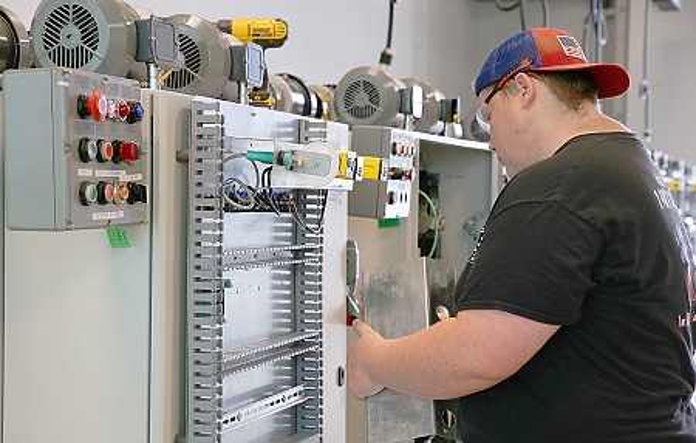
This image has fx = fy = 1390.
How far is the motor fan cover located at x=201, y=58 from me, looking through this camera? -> 2.62 meters
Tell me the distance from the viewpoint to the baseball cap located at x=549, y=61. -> 2.40 meters
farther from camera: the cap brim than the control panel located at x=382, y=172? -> no
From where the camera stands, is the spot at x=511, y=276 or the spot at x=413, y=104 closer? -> the spot at x=511, y=276
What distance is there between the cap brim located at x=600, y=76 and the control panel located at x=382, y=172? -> 0.79 meters
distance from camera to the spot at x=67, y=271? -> 2.38 meters
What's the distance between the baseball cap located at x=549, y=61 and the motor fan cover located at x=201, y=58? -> 0.66 meters
